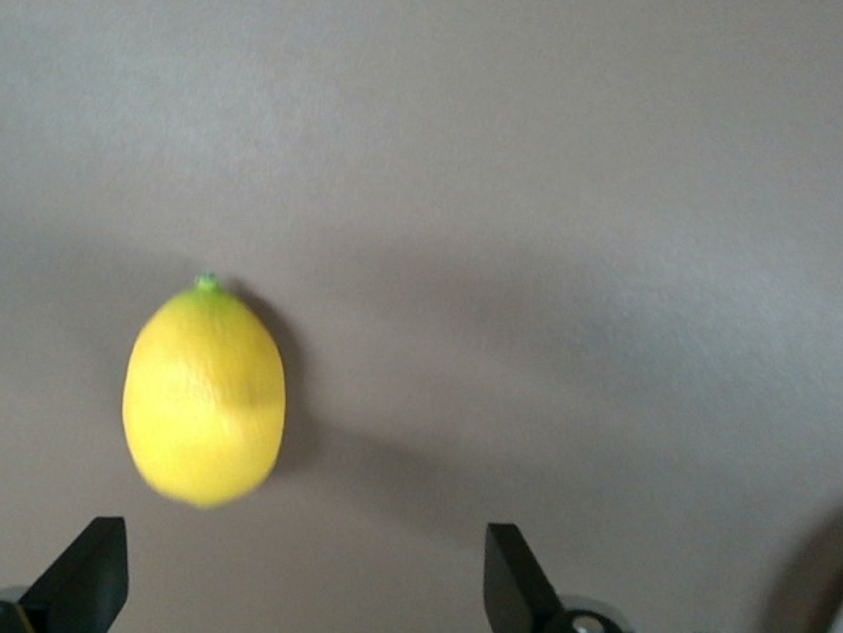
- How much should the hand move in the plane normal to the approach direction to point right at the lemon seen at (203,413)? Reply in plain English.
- The gripper should go 3.8 cm to the left and 2.7 cm up.
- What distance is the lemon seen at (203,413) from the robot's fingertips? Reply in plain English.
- My estimate: 6.5 cm.
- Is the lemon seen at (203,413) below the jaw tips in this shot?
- No.
